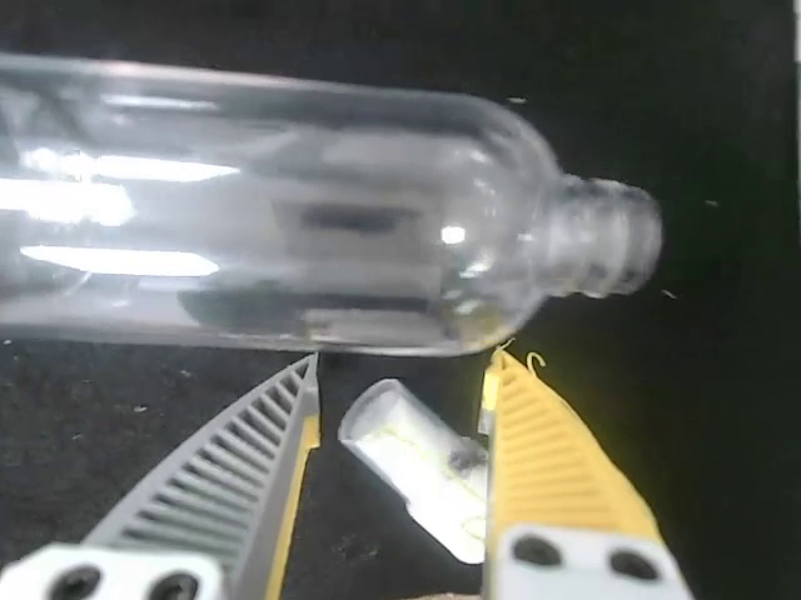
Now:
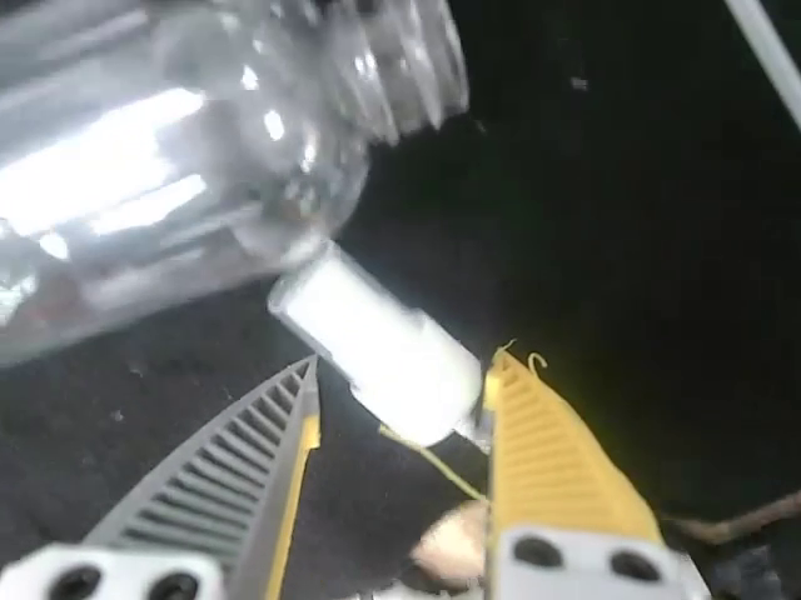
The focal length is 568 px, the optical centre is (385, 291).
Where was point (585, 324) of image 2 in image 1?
hidden
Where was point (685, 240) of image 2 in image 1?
[690, 437]
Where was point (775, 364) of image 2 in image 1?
[711, 562]
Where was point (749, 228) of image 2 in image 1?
[740, 446]
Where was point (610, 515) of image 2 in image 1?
on the gripper
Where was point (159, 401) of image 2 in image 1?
[171, 404]
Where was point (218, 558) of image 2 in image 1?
on the gripper
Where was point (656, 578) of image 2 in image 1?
on the gripper
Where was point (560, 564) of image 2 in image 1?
on the gripper
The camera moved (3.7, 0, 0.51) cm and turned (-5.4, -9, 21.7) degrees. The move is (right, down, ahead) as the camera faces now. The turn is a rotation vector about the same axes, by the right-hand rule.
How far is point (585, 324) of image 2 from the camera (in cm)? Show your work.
Same point in image 1: hidden, so can't triangulate
Depth by eye ≈ 13.1 cm
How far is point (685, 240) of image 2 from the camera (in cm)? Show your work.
Same point in image 1: (690, 437)
Lens distortion: small
With the camera's turn undone = (690, 437) rotated by (5.4, 9, -21.7) degrees = (838, 243)
Disparity in x = 838 - 685 = 153 px
Pixels from centre = 838 - 385 = 453 px
Depth = (focal length × move right - pixels from centre × move ahead) / disparity = (568 × 3.7 - 453 × 0.51) / 153 = (2101.6 - 231.03) / 153 = 1870.57 / 153 = 12.2 cm
